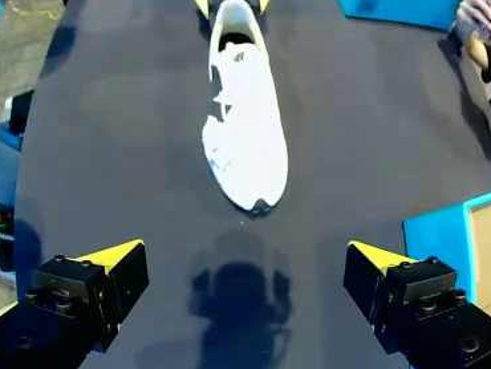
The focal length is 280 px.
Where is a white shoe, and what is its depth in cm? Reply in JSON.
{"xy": [244, 142], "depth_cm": 32.9}
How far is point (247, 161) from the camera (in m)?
0.329
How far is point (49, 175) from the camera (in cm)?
38.2
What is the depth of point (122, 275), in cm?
8.3
